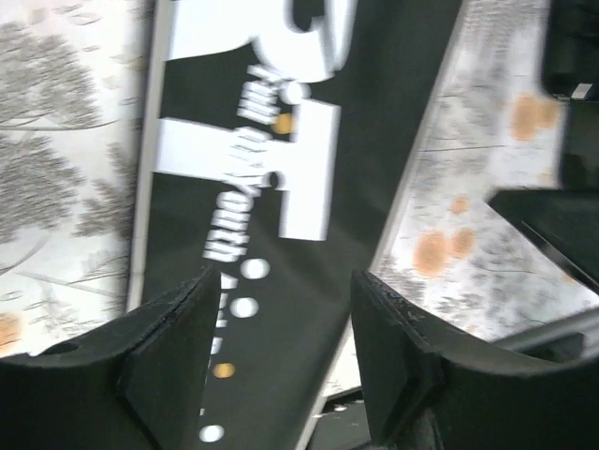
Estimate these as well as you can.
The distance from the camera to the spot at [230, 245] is 231 millimeters.
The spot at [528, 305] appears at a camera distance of 462 millimeters.
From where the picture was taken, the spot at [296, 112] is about 237 millimeters away.
